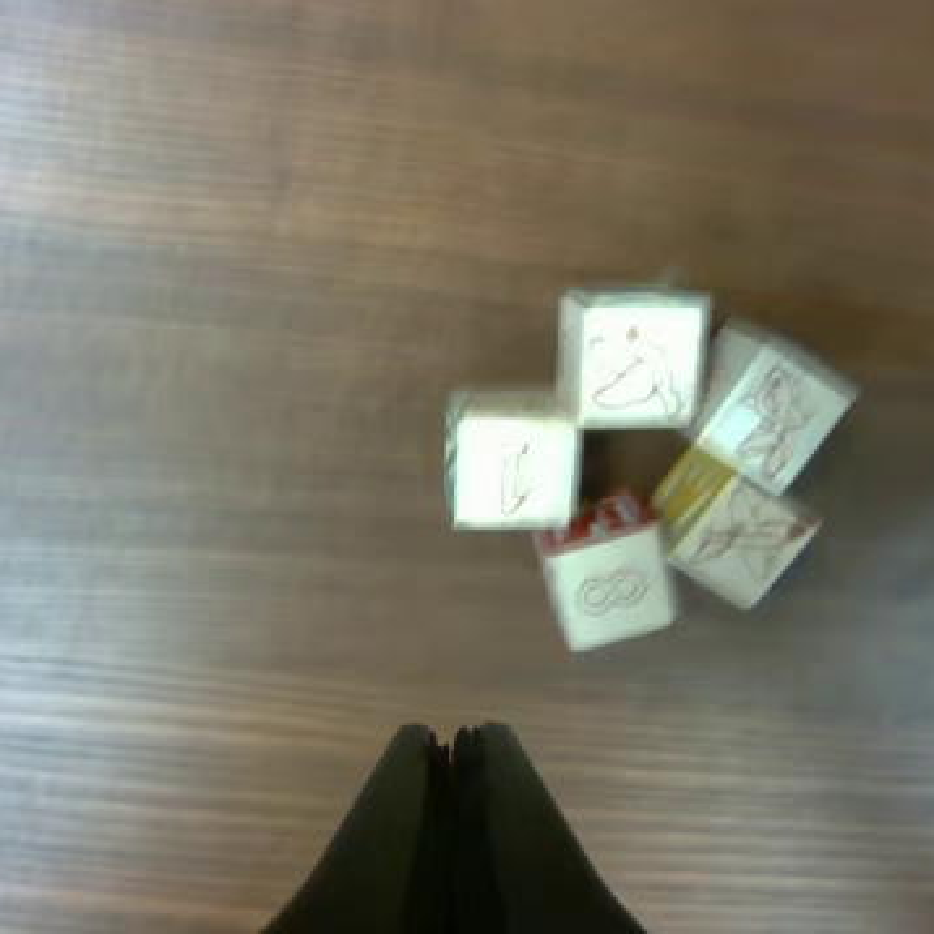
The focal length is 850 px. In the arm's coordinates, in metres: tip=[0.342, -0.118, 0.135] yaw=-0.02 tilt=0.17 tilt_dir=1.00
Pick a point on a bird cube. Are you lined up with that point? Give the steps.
Bird cube: pixel (601, 554)
Going straight down, the gripper lands at: (414, 426)
Error right in the image ≈ 0.048 m
Error up in the image ≈ -0.027 m
Image right, in the arm's axes = (cos(yaw), sin(yaw)) = (cos(-0.02), sin(-0.02)) = (1.000, -0.020)
Image up, in the arm's axes = (-sin(yaw), cos(yaw)) = (0.020, 1.000)
Move = error right × image right + error up × image up = 0.048 × (1.000, -0.020) + (-0.027) × (0.020, 1.000) = (0.047, -0.028) m
Goal = tip + move = (0.342, -0.118) + (0.047, -0.028) = (0.389, -0.146) m
Length of the move = √(0.047² + (-0.028)²) = 0.055 m
Lined up (within 0.02 m)? 0.055 ≥ 0.02, so no
